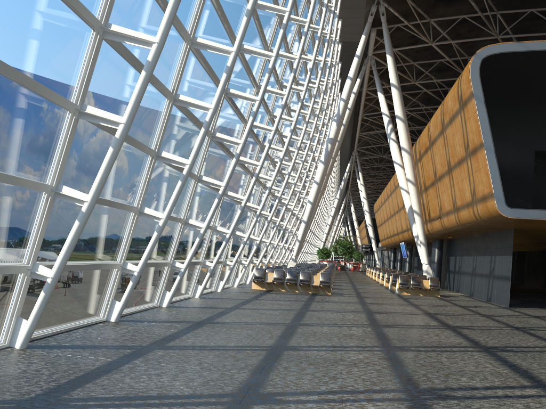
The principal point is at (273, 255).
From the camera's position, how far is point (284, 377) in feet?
18.6

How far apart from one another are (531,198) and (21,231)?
2003 centimetres

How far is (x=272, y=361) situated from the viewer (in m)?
6.46

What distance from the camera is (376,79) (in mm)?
29680

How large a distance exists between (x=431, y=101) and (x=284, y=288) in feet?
117

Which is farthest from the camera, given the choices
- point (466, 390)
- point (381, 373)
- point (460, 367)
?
point (460, 367)

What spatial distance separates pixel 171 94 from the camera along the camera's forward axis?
8747 millimetres

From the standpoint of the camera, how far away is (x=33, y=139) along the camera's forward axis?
572 centimetres

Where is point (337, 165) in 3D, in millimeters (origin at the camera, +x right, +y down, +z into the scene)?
(7435, -10356, 53952)

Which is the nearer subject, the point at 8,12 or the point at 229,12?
the point at 8,12

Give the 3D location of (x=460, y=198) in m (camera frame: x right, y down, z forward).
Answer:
(7.30, -2.23, 18.30)

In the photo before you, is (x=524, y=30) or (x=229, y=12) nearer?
(x=229, y=12)

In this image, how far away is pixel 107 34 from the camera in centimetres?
622

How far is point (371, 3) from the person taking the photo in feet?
78.2

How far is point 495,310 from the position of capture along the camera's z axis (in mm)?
16233

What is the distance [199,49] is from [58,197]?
184 inches

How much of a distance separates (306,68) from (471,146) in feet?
27.7

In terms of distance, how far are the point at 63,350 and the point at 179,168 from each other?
16.6 ft

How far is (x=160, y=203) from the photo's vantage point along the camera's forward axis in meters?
10.1

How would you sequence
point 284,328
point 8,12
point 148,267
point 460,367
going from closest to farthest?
point 8,12 < point 460,367 < point 284,328 < point 148,267

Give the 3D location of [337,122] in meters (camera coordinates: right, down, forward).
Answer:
(3.44, -7.05, 24.95)

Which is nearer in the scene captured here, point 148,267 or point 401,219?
point 148,267

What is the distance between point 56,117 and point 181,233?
230 inches
